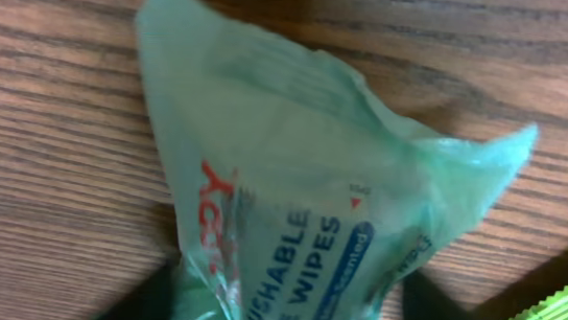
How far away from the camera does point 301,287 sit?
7.1cm

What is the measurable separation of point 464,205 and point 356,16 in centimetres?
5.1

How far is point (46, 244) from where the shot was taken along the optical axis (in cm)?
12.7

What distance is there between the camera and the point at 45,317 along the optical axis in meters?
0.149

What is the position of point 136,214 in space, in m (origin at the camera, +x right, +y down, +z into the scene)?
(-0.051, 0.019, 0.117)

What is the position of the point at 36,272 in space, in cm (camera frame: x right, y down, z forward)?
(-10.0, 4.5, 13.5)

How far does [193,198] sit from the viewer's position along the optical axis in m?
0.075

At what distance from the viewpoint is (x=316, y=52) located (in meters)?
0.084

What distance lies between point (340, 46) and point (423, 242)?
1.98 inches

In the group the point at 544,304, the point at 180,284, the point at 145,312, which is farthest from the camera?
the point at 544,304

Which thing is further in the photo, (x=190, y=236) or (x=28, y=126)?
(x=28, y=126)

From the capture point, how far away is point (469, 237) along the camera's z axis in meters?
0.111

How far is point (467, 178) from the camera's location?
7.5cm

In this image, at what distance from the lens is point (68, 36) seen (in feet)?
0.292

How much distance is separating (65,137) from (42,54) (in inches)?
0.99

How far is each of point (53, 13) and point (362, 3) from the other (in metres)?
0.079

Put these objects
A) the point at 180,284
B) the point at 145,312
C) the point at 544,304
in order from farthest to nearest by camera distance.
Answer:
the point at 544,304 > the point at 180,284 > the point at 145,312

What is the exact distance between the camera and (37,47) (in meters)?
0.091

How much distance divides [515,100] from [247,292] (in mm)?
83

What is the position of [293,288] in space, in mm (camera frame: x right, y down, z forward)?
(2, 27, 71)

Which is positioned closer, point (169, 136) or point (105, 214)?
point (169, 136)

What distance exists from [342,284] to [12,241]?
128 mm
